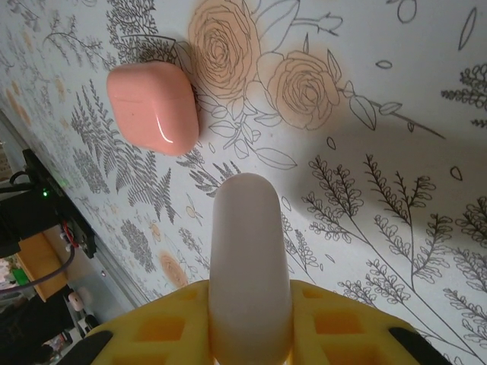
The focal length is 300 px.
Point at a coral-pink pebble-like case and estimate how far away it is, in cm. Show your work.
Pixel: (151, 96)
Edges: (145, 63), (160, 152)
Apparent size = √((160 − 145)² + (152 − 63)²) = 90 px
Real size ≈ 4.1 cm
Distance = focal length × real size ÷ apparent size = 300 × 4.1 ÷ 90 = 13.7 cm
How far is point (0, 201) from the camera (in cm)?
39.3
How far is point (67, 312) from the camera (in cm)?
80.8
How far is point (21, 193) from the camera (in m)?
0.416
